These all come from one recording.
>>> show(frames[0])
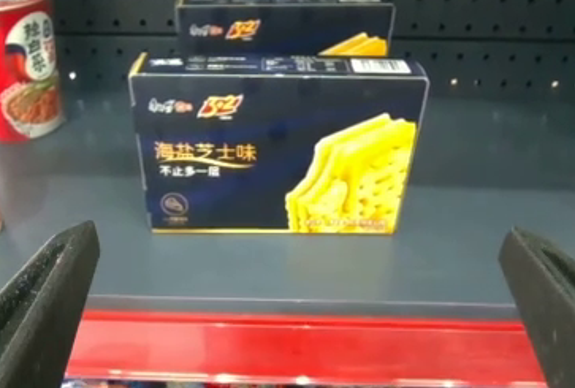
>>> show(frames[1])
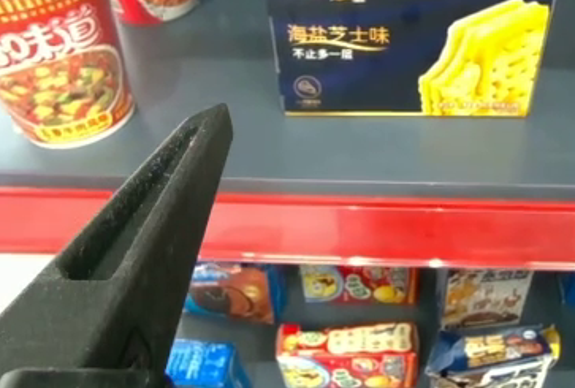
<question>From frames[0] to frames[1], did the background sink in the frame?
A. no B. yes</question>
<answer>A. no</answer>
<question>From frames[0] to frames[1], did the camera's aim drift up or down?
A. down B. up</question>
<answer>A. down</answer>
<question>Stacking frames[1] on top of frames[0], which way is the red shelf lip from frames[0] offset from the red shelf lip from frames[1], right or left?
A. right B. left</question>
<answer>B. left</answer>
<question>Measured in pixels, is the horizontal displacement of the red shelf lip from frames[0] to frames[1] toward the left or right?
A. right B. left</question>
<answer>A. right</answer>
